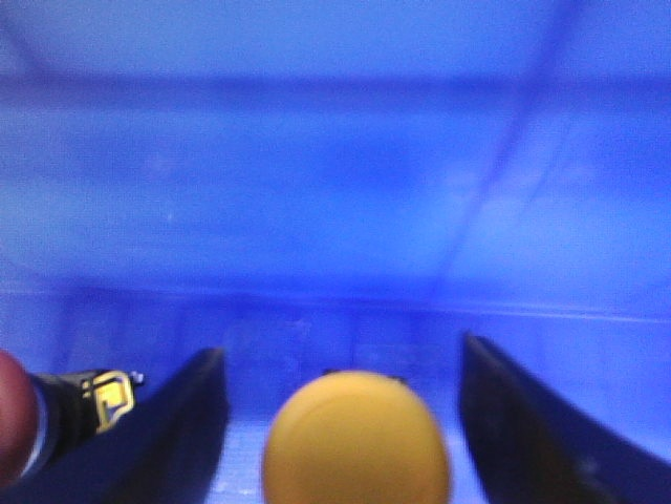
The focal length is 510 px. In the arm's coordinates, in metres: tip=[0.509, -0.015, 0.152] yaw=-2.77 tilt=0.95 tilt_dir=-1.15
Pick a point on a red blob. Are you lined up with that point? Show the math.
Red blob: pixel (17, 393)
Going straight down, the gripper lands at: (342, 380)
Gap right in the picture ≈ -0.072 m
Gap up in the picture ≈ -0.002 m
Picture right, in the arm's axes = (cos(yaw), sin(yaw)) = (cos(-2.77), sin(-2.77)) = (-0.932, -0.363)
Picture up, in the arm's axes = (-sin(yaw), cos(yaw)) = (0.363, -0.932)
Move = gap right * picture right + gap up * picture up = -0.072 * (-0.932, -0.363) + (-0.002) * (0.363, -0.932) = (0.066, 0.028) m
Target = tip + move = (0.509, -0.015) + (0.066, 0.028) = (0.575, 0.013) m
Length of the move = sqrt(0.066^2 + 0.028^2) = 0.072 m
Lined up (within 0.02 m)? 0.072 >= 0.02, so no
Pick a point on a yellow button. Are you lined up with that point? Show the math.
Yellow button: pixel (354, 440)
Going straight down, the gripper lands at: (342, 380)
Gap right in the picture ≈ 0.003 m
Gap up in the picture ≈ -0.015 m
Picture right, in the arm's axes = (cos(yaw), sin(yaw)) = (cos(-2.77), sin(-2.77)) = (-0.932, -0.363)
Picture up, in the arm's axes = (-sin(yaw), cos(yaw)) = (0.363, -0.932)
Move = gap right * picture right + gap up * picture up = 0.003 * (-0.932, -0.363) + (-0.015) * (0.363, -0.932) = (-0.008, 0.013) m
Target = tip + move = (0.509, -0.015) + (-0.008, 0.013) = (0.501, -0.002) m
Length of the move = sqrt((-0.008)^2 + 0.013^2) = 0.015 m
Lined up (within 0.02 m)? 0.015 < 0.02, so yes
